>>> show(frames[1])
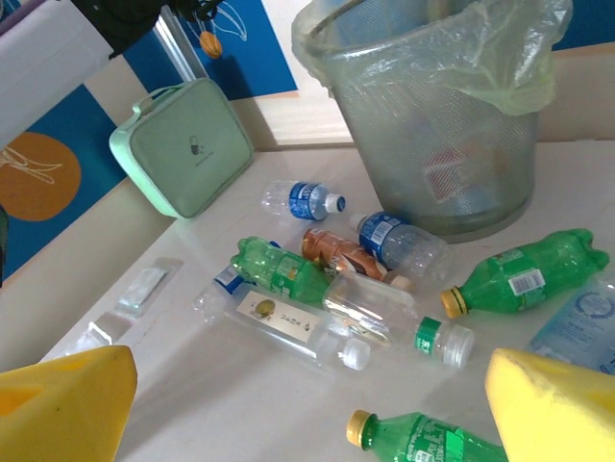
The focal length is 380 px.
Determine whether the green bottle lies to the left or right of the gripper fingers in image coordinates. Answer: Right
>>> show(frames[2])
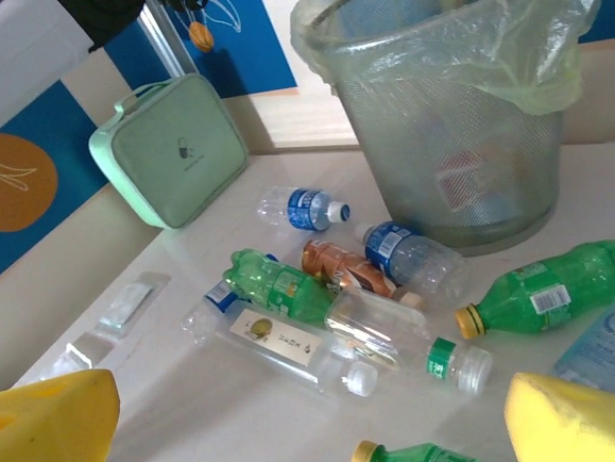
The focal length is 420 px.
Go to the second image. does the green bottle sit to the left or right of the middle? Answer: Right
